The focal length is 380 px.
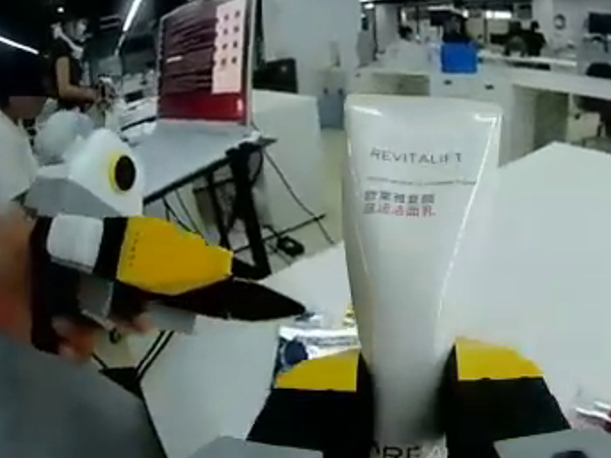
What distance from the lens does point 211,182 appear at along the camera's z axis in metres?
1.646

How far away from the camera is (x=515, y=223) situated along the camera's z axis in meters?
0.567

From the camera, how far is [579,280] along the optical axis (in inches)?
15.92

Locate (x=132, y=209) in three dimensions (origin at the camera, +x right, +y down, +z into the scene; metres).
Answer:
(-0.117, -0.009, 0.234)

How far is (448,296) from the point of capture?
0.092m

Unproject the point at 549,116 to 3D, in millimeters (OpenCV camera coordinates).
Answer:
(1959, -903, 2503)

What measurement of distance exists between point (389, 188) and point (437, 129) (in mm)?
21

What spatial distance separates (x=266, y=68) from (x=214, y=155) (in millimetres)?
4347

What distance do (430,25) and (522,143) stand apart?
10.167ft

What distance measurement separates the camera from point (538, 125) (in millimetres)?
2475

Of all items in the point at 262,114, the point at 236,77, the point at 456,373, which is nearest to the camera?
the point at 456,373

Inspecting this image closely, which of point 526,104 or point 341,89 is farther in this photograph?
point 341,89

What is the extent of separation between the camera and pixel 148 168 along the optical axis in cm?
51.7

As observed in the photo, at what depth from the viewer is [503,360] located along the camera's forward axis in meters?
0.087

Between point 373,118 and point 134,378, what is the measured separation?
42.8 cm

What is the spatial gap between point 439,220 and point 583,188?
2.535 feet

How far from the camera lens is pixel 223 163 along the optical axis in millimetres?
517

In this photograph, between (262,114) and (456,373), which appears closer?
(456,373)

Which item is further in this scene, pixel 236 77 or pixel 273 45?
pixel 273 45

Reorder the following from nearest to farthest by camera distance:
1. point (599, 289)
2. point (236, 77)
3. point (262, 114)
1. point (599, 289)
2. point (236, 77)
3. point (262, 114)

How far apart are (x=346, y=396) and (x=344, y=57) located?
4475 mm

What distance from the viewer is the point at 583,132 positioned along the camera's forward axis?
2641mm

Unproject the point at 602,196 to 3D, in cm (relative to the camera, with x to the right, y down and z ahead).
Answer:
(59.1, -5.1, 58.5)
